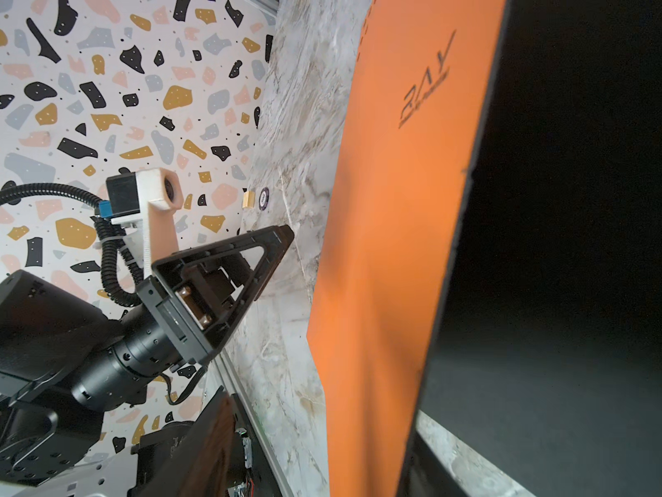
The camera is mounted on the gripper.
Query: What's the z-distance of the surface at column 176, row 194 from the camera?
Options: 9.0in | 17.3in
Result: 9.0in
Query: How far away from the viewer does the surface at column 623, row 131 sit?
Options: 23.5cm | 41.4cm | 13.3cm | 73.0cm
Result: 13.3cm
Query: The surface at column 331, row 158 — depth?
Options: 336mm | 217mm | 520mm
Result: 336mm
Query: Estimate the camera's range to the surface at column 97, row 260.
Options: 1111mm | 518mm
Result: 518mm
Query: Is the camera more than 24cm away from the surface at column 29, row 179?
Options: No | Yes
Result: Yes
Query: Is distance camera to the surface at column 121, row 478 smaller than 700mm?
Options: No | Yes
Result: Yes
